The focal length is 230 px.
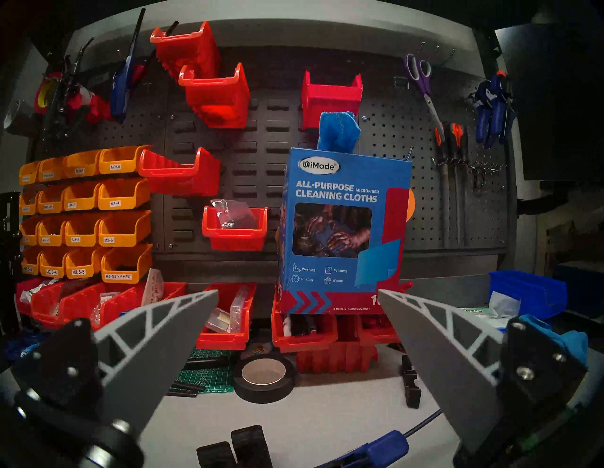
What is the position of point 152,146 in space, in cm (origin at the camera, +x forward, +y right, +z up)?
(48.3, -33.0, 19.4)

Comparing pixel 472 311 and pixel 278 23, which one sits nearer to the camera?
pixel 472 311

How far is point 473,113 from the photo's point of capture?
546 mm

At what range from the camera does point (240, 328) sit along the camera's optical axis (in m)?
0.373

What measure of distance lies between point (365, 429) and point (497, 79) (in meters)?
0.768

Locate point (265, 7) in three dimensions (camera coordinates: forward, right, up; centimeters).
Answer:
(60.8, -10.3, 71.1)

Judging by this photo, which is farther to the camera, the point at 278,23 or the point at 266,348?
the point at 278,23

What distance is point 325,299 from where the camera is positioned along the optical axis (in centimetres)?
33.4

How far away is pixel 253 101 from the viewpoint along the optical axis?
1.674ft

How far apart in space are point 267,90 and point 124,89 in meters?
0.303

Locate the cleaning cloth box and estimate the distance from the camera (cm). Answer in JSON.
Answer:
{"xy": [342, 228], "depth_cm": 32.4}

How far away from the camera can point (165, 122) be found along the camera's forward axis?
499 mm

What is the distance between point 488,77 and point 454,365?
3.067 feet

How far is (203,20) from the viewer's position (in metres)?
0.599

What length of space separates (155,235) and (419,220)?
63.5 centimetres

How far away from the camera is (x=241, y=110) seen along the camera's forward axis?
1.454ft

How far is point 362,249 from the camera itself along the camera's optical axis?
331 mm
